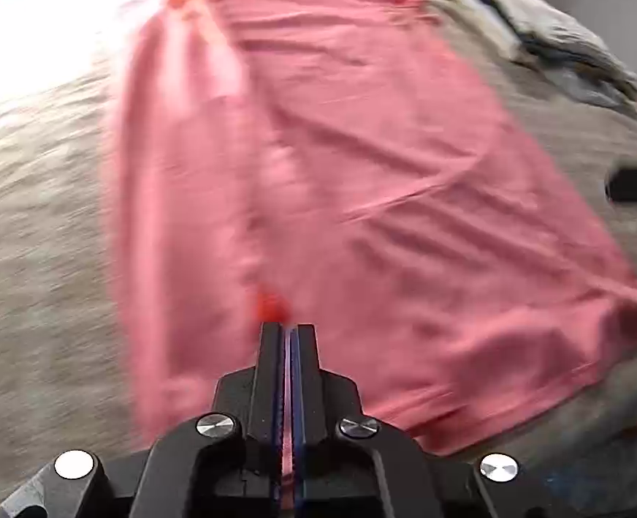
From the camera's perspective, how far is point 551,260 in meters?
0.268

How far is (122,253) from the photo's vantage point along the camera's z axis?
210 mm

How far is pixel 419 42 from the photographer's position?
0.429 metres

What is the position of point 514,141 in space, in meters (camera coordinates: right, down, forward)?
(0.170, -0.097, 0.351)

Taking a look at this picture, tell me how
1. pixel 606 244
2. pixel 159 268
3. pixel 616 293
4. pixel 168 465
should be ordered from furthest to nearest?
1. pixel 606 244
2. pixel 616 293
3. pixel 159 268
4. pixel 168 465

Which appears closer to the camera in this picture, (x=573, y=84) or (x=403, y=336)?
(x=403, y=336)

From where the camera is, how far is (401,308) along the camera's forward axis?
0.726 feet

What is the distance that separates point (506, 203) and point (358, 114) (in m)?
0.126

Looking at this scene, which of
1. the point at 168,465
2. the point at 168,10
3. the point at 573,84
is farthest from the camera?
the point at 573,84

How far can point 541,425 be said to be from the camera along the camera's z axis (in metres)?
0.198

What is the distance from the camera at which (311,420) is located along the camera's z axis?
9.2 centimetres

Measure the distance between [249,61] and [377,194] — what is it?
0.555 feet

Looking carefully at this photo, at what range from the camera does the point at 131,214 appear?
22.5 cm

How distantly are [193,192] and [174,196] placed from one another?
0.012 metres

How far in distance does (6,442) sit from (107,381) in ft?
0.178

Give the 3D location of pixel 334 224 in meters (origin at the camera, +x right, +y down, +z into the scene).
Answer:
(0.009, -0.019, 0.246)

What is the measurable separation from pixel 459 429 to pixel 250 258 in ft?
0.429

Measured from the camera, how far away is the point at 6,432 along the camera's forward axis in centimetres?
14.3

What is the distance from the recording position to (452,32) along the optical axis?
1.634ft

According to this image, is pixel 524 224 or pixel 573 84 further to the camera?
pixel 573 84

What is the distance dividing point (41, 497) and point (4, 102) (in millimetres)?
312

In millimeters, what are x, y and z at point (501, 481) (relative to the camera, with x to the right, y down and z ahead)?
(37, 45, 77)

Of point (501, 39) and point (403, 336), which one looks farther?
point (501, 39)
